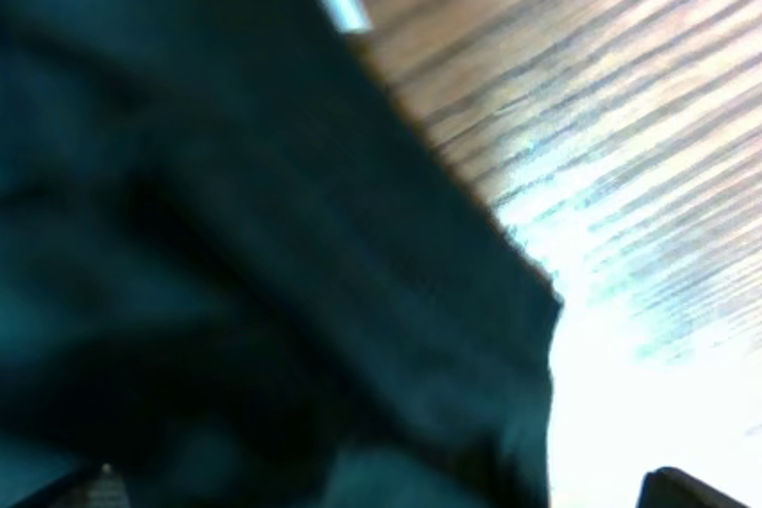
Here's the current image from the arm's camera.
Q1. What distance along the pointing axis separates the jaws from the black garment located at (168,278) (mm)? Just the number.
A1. 38

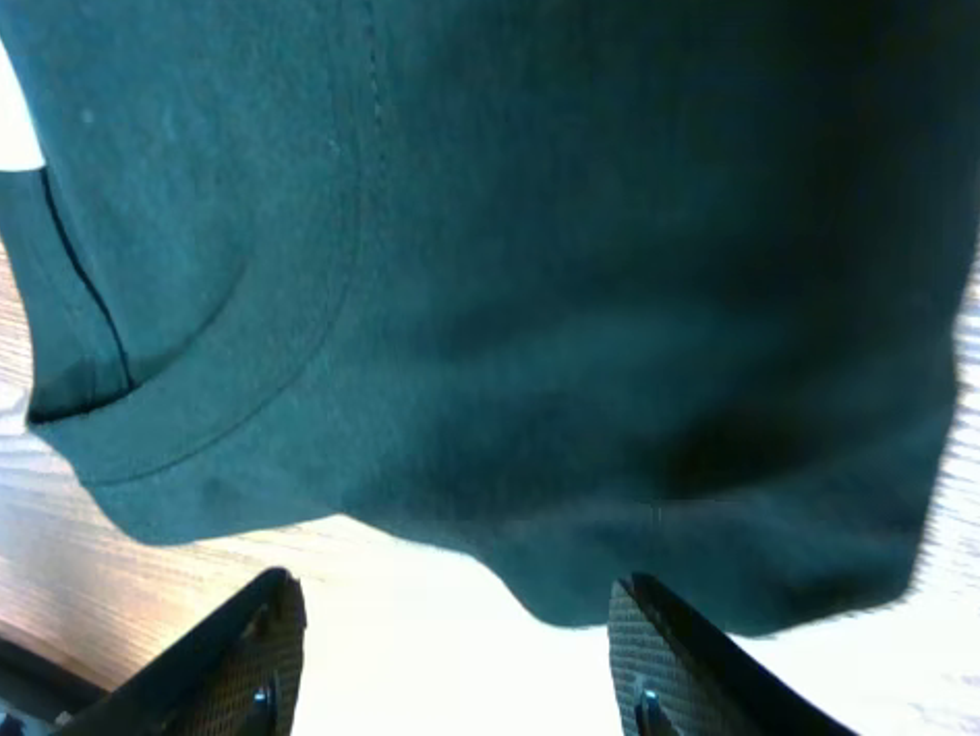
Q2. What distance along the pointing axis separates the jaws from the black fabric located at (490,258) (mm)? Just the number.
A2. 80

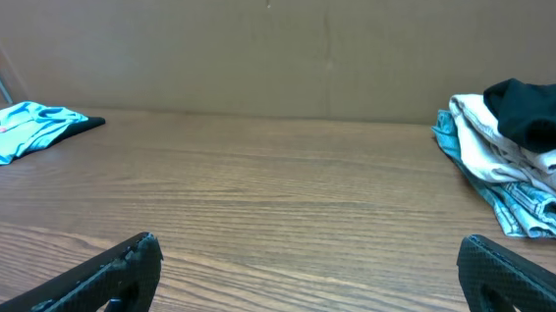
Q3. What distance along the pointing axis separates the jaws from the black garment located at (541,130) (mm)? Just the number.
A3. 214

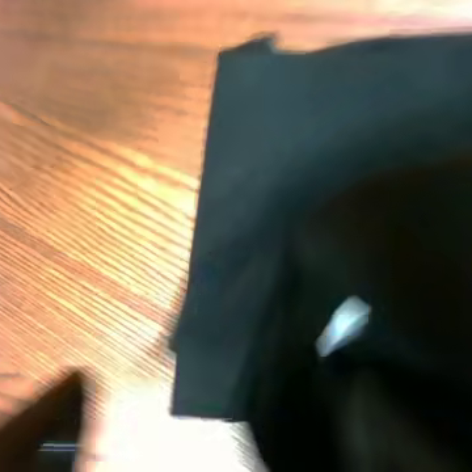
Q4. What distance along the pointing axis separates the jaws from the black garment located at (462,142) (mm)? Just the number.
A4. 102

